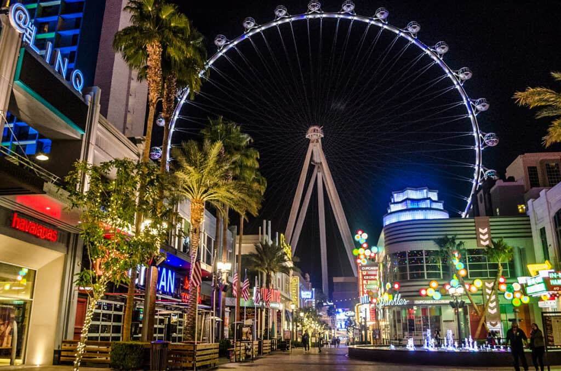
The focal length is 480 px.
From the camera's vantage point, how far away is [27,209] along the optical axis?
17.8 meters

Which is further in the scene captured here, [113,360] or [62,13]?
[62,13]

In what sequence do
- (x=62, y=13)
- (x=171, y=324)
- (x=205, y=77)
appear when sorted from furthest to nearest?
(x=62, y=13)
(x=171, y=324)
(x=205, y=77)

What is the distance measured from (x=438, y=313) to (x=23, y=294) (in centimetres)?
5138

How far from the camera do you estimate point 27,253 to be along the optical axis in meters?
19.1

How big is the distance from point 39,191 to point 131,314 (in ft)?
21.8

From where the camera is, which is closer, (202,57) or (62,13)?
(202,57)

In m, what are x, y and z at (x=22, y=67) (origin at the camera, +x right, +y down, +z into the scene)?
(-9.75, -4.46, 18.20)

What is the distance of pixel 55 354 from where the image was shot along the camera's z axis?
19766 mm

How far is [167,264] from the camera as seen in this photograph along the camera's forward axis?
32.8 metres

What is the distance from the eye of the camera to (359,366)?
24359 mm

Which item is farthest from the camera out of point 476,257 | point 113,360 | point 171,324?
point 476,257

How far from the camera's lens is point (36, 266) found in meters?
20.3

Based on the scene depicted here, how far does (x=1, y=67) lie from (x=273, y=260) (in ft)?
124

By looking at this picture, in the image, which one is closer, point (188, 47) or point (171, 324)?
point (188, 47)

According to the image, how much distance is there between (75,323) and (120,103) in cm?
2102

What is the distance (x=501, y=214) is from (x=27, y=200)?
6030 centimetres

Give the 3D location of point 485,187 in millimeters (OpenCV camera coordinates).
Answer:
(29871, 279, 70188)

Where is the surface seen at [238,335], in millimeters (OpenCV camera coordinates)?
(-3165, 11170, 35938)

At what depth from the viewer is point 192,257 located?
1000 inches

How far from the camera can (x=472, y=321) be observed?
57906mm

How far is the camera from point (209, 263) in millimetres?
44094

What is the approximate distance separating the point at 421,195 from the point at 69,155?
6068 centimetres
